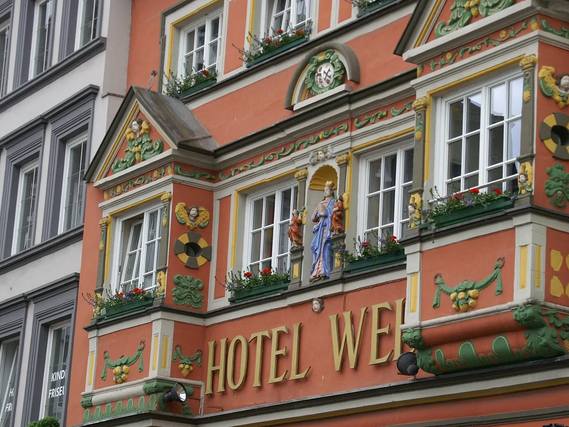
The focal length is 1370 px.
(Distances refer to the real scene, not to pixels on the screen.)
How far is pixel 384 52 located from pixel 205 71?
3962 millimetres

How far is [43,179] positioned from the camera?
2298 centimetres

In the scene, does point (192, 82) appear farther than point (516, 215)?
Yes

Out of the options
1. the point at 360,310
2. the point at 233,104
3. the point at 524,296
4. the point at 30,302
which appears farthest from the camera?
the point at 30,302

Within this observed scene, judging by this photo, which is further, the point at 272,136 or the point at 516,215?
the point at 272,136

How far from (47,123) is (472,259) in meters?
12.3

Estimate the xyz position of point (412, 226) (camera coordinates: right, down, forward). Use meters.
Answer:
(1.25, 0.13, 13.36)

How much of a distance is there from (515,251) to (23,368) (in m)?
11.8

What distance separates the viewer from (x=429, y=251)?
1308 centimetres

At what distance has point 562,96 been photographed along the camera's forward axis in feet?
40.8

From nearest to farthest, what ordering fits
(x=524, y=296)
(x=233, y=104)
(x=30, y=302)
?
(x=524, y=296), (x=233, y=104), (x=30, y=302)

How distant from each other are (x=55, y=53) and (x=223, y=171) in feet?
22.2

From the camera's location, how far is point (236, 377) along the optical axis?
16.7 meters

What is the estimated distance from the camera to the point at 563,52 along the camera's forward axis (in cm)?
1258

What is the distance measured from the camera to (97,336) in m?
18.4

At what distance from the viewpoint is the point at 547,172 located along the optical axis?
1223 cm

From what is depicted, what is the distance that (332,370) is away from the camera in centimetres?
1517

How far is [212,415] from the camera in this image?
1673cm

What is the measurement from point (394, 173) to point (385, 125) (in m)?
0.54

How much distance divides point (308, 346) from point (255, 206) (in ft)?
8.33

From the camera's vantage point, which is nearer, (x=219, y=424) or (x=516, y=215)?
(x=516, y=215)

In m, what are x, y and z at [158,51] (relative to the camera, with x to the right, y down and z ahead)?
(-1.85, -2.39, 20.28)

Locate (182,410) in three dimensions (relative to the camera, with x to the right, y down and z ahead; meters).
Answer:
(-1.26, 2.43, 17.02)
